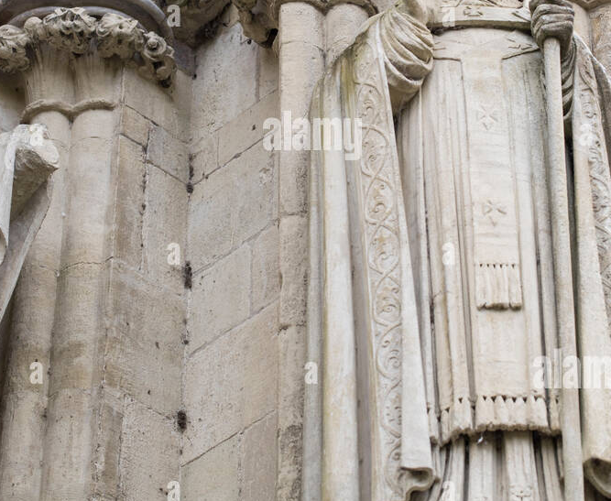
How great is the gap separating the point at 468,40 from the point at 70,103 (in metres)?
1.78

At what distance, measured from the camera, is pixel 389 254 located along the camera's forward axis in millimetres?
6218

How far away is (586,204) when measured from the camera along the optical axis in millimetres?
6328

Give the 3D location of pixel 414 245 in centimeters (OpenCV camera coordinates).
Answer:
(34, -2, 634)

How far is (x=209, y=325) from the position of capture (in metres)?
7.38

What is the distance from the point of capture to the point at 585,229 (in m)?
6.25

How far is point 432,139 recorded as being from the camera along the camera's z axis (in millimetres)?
6530

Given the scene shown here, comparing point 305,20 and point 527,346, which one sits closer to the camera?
point 527,346

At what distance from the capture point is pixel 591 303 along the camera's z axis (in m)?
6.12

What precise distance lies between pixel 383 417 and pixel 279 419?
0.70 meters

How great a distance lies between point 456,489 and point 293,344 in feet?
3.30

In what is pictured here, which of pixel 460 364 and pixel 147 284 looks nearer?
pixel 460 364

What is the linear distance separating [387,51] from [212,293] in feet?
4.21

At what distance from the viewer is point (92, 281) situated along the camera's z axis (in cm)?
733

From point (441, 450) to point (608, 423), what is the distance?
19.0 inches

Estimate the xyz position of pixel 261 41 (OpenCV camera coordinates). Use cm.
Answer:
(-17, -79, 777)

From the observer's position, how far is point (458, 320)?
6.12 metres

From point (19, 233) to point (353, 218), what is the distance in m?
1.23

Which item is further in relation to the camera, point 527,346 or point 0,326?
point 0,326

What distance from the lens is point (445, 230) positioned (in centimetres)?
630

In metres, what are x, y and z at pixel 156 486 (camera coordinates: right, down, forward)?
(-0.51, 0.80, 7.03)
